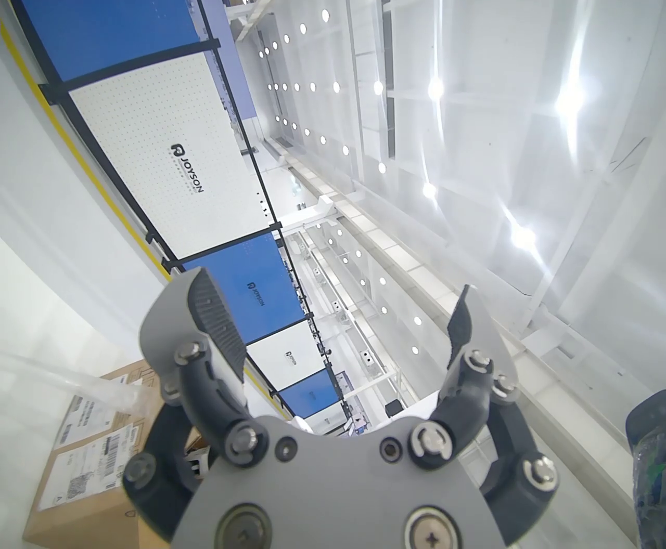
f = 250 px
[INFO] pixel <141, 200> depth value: 203 centimetres
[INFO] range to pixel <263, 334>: 351 centimetres
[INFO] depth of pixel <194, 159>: 202 centimetres
